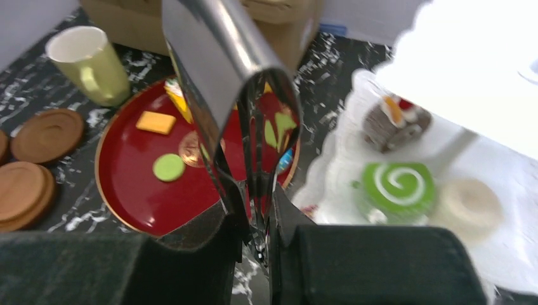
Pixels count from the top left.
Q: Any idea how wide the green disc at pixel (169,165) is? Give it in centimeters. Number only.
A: 4.8
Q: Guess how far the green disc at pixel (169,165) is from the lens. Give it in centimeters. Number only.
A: 41.0
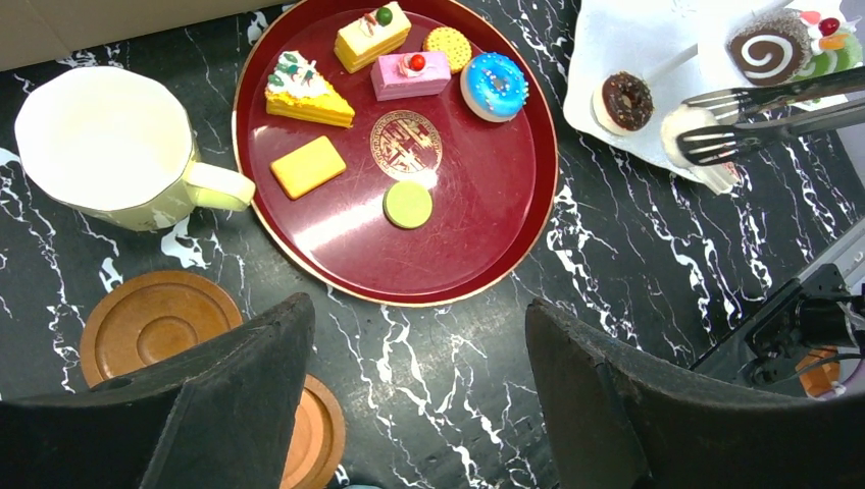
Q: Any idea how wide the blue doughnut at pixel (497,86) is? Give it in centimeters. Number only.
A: 6.6
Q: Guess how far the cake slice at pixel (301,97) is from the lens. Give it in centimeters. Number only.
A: 35.4
